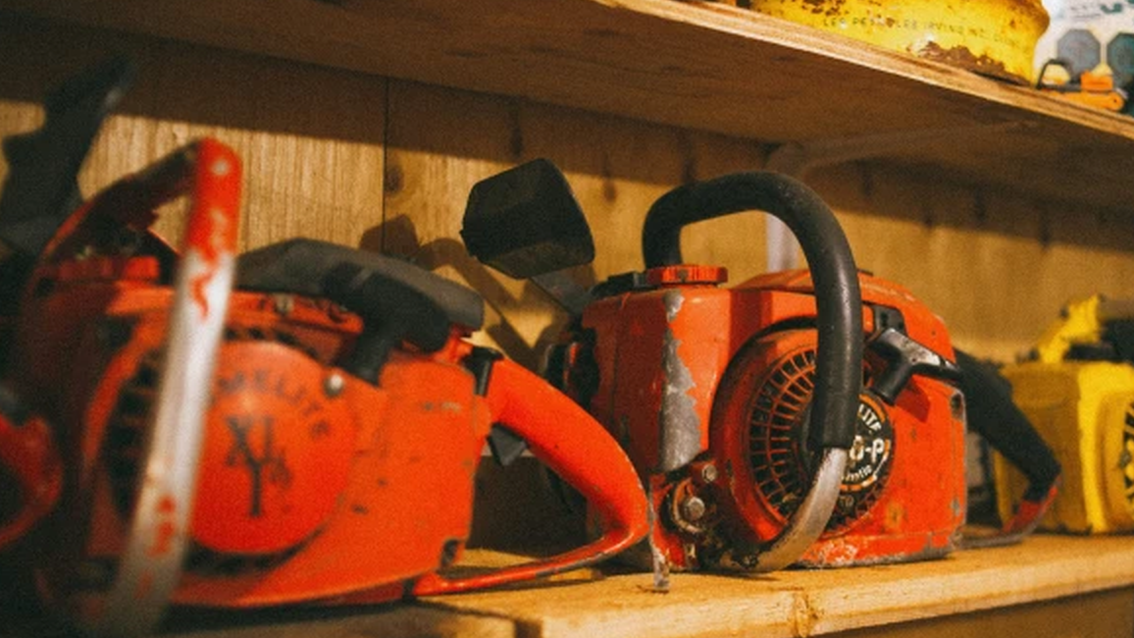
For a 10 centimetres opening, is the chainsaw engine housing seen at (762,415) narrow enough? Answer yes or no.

no

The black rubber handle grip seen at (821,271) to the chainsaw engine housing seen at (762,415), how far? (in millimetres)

108 millimetres

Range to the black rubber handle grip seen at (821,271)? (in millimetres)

1050 millimetres

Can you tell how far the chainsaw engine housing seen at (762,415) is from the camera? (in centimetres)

109.8 centimetres

